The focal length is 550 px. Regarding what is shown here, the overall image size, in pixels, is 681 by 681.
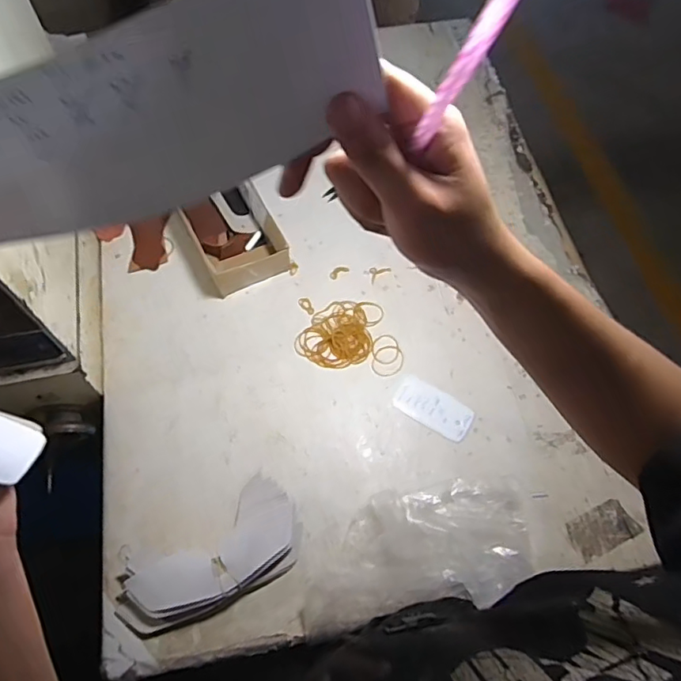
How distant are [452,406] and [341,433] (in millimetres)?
154

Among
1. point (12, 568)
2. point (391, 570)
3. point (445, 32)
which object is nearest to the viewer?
point (12, 568)

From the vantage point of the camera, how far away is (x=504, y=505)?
67.4 cm

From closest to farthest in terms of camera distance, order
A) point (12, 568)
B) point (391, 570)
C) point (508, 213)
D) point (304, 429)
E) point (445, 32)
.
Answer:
point (12, 568), point (391, 570), point (304, 429), point (508, 213), point (445, 32)

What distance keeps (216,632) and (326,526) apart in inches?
6.62

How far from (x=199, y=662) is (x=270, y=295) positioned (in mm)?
473

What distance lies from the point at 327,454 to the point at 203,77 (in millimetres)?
554

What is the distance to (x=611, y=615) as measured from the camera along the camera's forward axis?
352 mm

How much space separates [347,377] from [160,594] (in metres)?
0.345

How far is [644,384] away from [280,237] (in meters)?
0.556

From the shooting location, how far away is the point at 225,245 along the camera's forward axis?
0.826 m

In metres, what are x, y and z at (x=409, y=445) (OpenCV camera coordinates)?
(0.088, 0.136, 0.718)

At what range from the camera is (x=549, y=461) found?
0.707 metres

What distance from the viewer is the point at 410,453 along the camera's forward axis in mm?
713

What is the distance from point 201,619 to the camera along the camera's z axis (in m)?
0.620

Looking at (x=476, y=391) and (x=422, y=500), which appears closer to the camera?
(x=422, y=500)

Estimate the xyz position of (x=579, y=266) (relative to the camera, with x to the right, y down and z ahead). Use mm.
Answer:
(362, -112, 850)

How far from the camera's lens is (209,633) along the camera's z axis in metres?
0.612

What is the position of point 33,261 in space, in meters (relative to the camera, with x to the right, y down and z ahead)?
(-0.320, -0.083, 0.560)

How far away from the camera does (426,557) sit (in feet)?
1.949

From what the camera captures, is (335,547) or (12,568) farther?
(335,547)

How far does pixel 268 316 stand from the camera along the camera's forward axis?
795mm

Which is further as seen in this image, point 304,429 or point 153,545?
point 304,429
